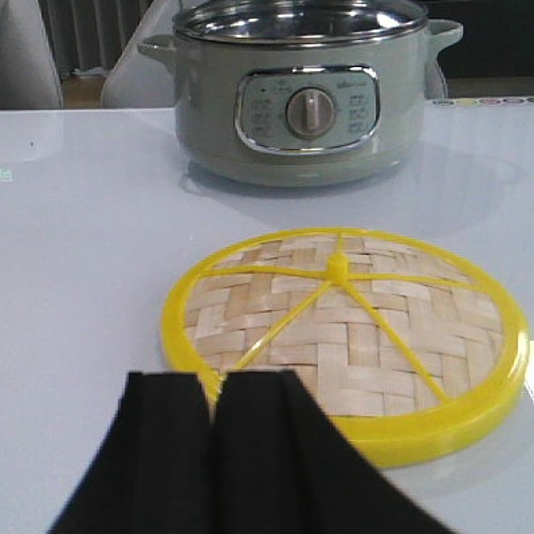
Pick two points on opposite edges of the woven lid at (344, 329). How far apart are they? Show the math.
Physical span ≈ 21.3 cm
Opposite edges: (193, 269), (515, 398)
Apparent span = sqrt((515 - 193)^2 + (398 - 269)^2) = 347 px
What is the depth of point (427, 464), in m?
0.324
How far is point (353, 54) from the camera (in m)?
0.540
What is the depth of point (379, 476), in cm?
8.2
